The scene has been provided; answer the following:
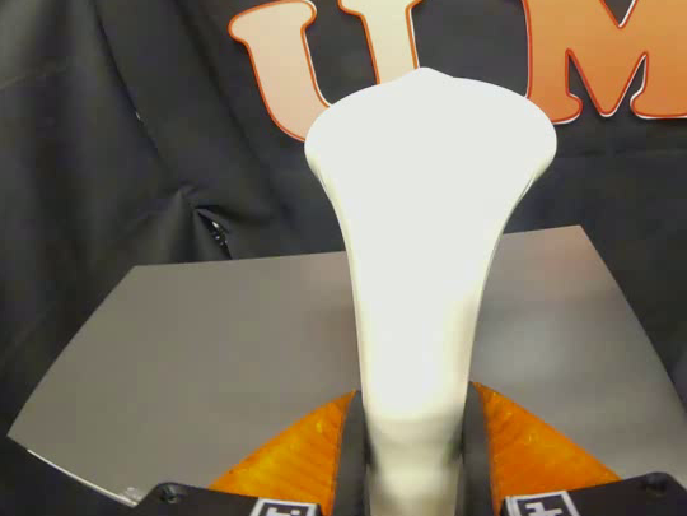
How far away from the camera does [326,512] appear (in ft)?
0.249

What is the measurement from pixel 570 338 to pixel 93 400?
407mm

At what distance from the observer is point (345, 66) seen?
661 millimetres

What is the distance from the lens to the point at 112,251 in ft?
2.661

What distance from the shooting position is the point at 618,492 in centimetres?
5.9

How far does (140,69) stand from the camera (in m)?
0.763

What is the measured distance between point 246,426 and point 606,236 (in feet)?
2.423

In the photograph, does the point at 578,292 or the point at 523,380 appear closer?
the point at 523,380

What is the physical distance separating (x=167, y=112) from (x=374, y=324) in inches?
35.69

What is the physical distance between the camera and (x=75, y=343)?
1.268 ft

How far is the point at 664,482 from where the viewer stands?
5.6cm

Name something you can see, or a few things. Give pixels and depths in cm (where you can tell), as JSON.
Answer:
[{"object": "flat grey tabletop", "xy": [197, 361], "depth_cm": 34.4}, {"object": "draped black cloth booth wall", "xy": [8, 108]}]

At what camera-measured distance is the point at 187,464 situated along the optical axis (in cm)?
25.4

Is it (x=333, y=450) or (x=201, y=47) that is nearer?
(x=333, y=450)

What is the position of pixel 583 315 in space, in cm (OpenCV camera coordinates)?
(17.8, 5.4, 27.5)

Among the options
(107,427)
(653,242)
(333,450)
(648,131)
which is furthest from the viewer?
(653,242)

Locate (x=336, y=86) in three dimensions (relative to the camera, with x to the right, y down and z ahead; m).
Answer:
(-0.022, -0.351, 0.691)

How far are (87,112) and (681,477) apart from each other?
3.489 ft
